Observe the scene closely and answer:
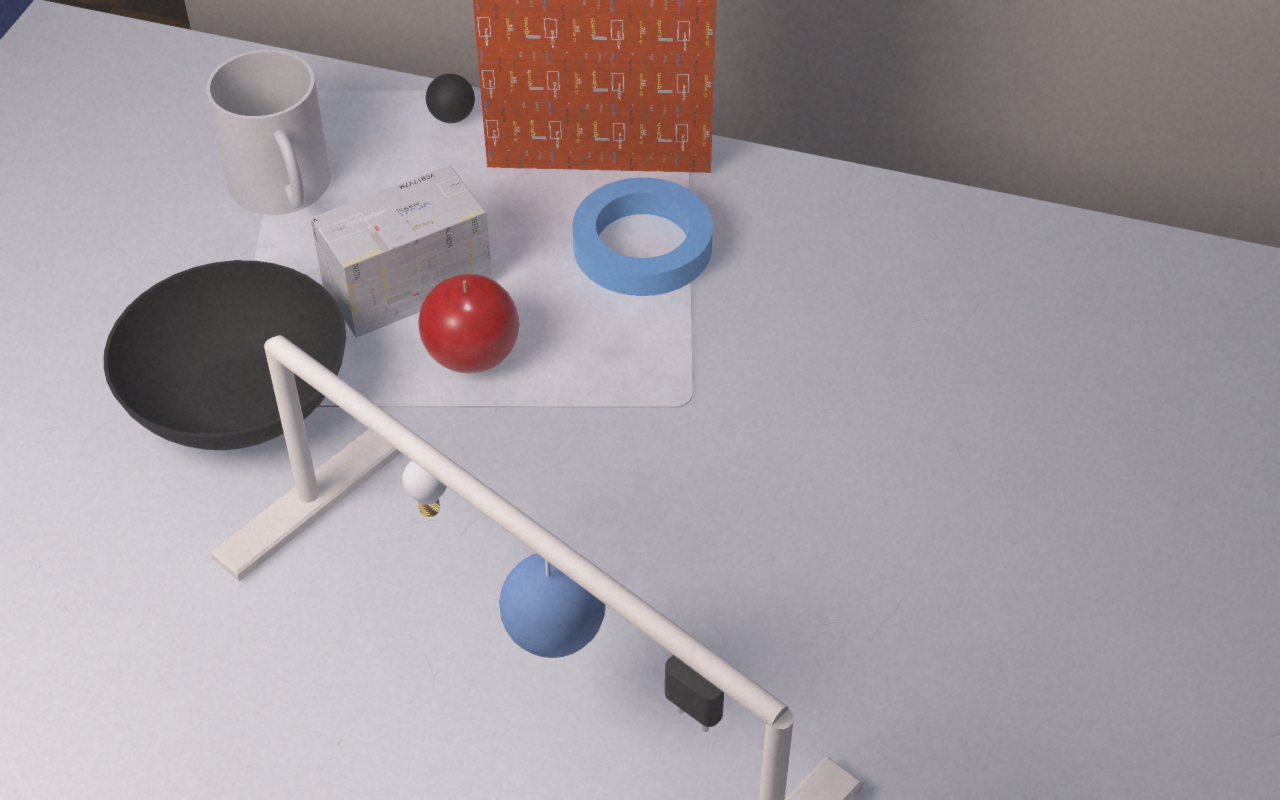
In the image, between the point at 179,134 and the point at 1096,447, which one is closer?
the point at 1096,447

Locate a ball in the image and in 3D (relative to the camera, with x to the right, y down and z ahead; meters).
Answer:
(548, 610), at (-0.056, 0.128, 1.141)

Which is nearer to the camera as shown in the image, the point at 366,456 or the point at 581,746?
the point at 581,746

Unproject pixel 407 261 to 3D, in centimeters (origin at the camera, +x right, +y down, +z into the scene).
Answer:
(-17.9, -10.6, 144.0)

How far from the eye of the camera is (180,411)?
4.631 ft

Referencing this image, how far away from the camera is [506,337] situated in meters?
1.409

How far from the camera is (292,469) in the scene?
4.348 ft

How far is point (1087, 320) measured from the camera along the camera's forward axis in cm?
148.1

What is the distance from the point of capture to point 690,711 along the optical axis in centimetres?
108.8

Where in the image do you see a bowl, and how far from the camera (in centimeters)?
(217, 351), 145.1 centimeters

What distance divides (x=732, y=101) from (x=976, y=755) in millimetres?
916

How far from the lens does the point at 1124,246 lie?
1536mm

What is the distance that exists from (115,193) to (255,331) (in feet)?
0.739

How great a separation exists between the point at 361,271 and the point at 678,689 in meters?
0.490

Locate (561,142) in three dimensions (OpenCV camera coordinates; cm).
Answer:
(-6.6, -21.6, 157.3)

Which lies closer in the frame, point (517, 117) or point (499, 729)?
point (499, 729)

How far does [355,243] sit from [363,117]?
0.829ft

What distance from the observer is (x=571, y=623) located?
114.5cm

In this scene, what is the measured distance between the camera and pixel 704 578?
1318 millimetres
